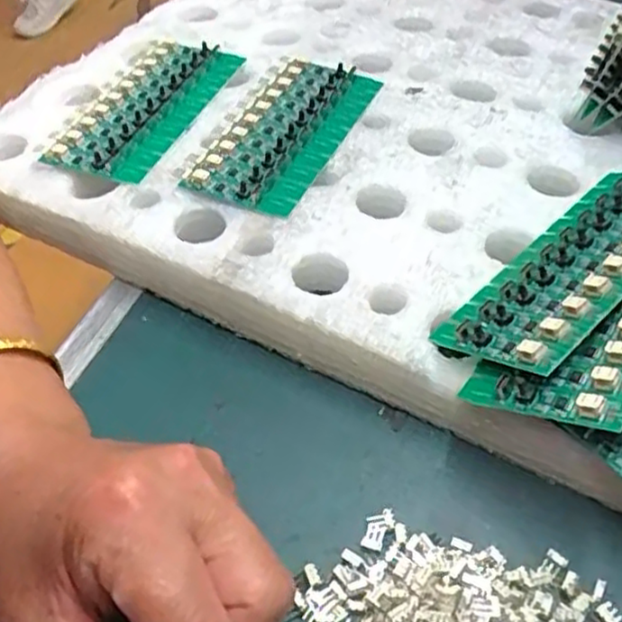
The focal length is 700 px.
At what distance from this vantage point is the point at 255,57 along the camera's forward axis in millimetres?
453

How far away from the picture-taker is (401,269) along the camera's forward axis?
0.323 meters

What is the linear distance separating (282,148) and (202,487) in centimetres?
22.7

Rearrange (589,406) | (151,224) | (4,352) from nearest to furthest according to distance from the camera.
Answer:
(589,406) < (4,352) < (151,224)

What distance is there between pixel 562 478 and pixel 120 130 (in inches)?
11.53

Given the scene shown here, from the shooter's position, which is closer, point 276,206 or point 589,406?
point 589,406

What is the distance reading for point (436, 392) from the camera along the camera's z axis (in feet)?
0.941

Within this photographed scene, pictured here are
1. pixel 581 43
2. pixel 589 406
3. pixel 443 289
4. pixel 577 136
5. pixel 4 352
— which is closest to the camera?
pixel 589 406

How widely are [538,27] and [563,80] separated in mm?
67

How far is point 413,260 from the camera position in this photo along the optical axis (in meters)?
0.325

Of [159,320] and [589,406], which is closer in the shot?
[589,406]

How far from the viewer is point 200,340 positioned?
13.69 inches

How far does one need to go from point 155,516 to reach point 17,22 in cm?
235.9

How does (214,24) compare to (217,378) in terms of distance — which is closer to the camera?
(217,378)

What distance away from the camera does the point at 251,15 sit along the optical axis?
19.65 inches

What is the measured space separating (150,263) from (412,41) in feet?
0.800

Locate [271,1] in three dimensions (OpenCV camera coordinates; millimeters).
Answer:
(-29, -225, 513)

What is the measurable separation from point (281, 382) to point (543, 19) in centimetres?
32.4

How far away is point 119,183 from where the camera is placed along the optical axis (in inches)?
14.71

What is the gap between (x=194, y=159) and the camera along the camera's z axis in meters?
0.375

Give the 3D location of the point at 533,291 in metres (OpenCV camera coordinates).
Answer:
(0.092, -0.008, 0.289)

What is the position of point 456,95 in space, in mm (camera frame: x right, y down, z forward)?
(88, -130, 423)

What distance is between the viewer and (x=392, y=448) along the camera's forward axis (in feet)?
0.981
